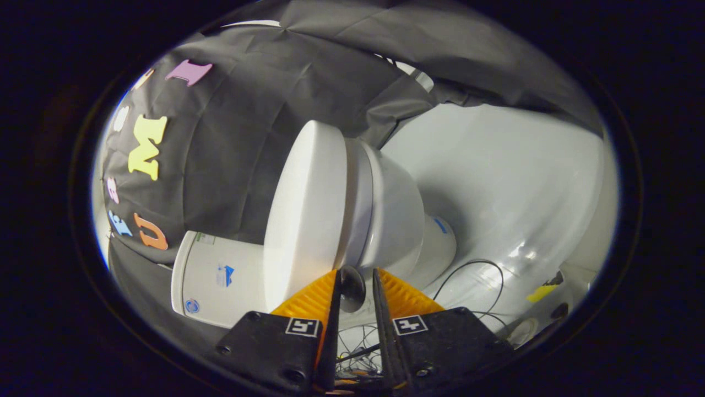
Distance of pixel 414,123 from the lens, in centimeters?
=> 84 centimeters
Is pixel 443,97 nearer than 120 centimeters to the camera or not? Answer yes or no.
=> yes
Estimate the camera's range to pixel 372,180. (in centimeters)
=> 20 centimeters
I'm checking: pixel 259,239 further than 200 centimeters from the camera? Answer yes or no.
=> no
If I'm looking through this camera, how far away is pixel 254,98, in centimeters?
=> 61 centimeters
